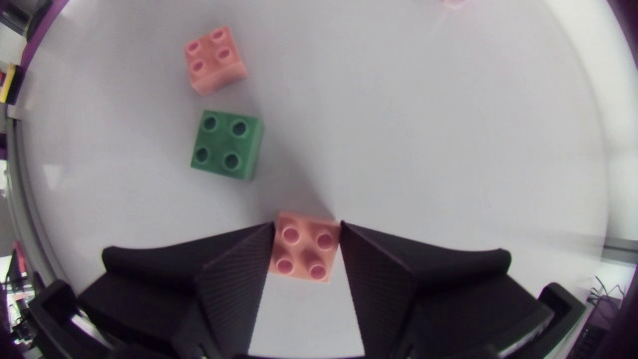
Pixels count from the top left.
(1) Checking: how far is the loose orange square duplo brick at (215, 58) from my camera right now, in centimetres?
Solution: 10.6 centimetres
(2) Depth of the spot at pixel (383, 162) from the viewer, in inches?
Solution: 5.0 inches
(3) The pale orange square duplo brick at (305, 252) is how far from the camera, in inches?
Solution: 4.9 inches
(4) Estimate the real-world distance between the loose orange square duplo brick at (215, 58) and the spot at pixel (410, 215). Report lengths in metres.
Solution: 0.144 metres
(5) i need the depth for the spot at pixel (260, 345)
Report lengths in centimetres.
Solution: 11.6 centimetres
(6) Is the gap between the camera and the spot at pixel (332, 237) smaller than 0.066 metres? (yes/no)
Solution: no
